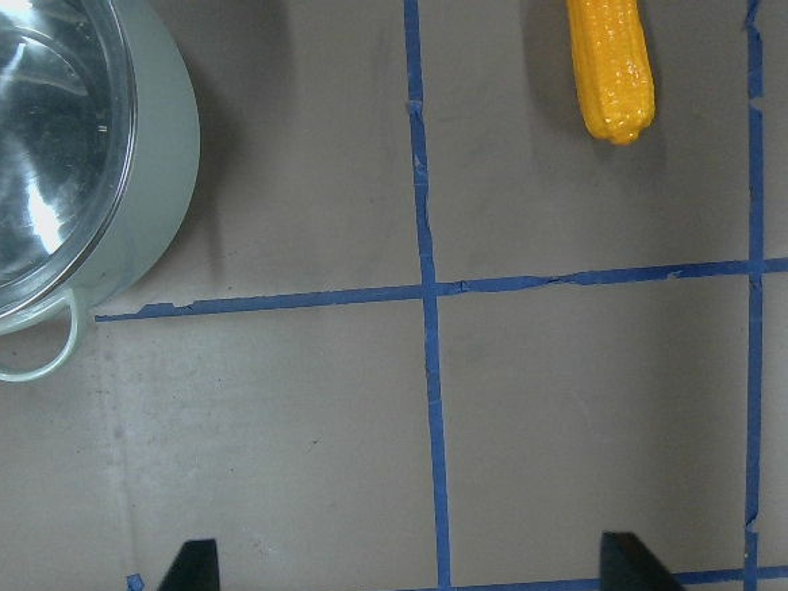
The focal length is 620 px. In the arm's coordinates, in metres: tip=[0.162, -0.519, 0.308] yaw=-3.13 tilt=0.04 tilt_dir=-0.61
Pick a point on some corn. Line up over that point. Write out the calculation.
Corn: at (608, 68)
Going straight down, the gripper lands at: (389, 374)
Gap right in the image ≈ 0.141 m
Gap up in the image ≈ 0.203 m
Image right, in the arm's axes = (cos(yaw), sin(yaw)) = (cos(-3.13), sin(-3.13)) = (-1.000, -0.012)
Image up, in the arm's axes = (-sin(yaw), cos(yaw)) = (0.012, -1.000)
Move = gap right × image right + gap up × image up = 0.141 × (-1.000, -0.012) + 0.203 × (0.012, -1.000) = (-0.139, -0.205) m
Goal = tip + move = (0.162, -0.519) + (-0.139, -0.205) = (0.023, -0.724) m
Distance to move = √((-0.139)² + (-0.205)²) = 0.248 m
Lined up to begin with (within 0.02 m)? 0.248 ≥ 0.02, so no
